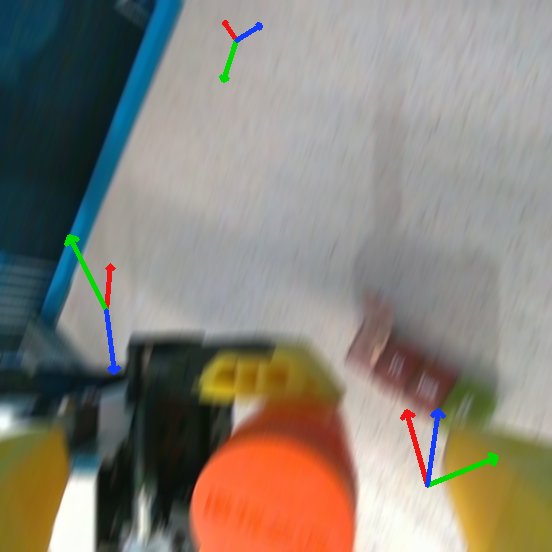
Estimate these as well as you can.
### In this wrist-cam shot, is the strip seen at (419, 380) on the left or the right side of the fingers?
right

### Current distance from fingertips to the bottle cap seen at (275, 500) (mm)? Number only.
51

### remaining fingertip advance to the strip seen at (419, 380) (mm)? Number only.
206

